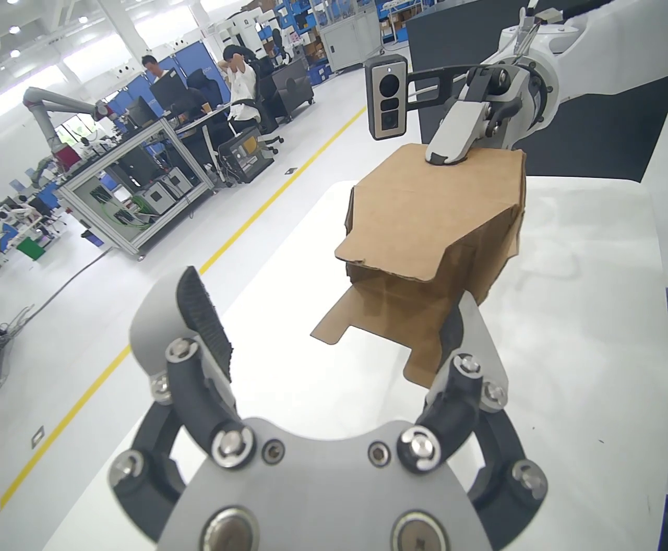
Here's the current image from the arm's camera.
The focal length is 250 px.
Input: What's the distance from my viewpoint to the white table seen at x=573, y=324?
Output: 0.26 meters
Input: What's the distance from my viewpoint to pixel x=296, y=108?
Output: 3.83 meters
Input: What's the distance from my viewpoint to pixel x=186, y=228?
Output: 2.57 meters
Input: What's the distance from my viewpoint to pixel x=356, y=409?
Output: 0.29 meters
